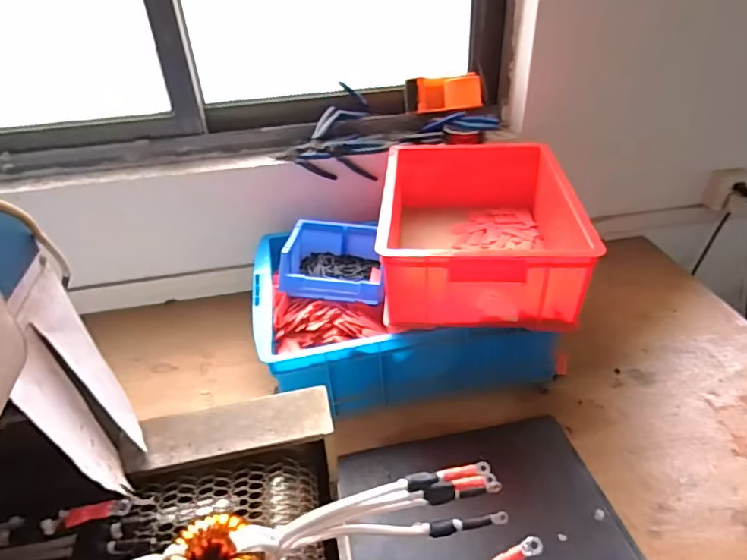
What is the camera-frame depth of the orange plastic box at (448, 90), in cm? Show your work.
Edge pixels: (405, 97), (482, 89)
True size parallel to the image plane ≈ 16.3 cm
Apparent size = √((482 − 405)² + (97 − 89)²) = 77 px
Focal length ≈ 500 px
Distance from the camera = focal length × true size ÷ apparent size = 500 × 16.3 ÷ 77 = 105.8 cm
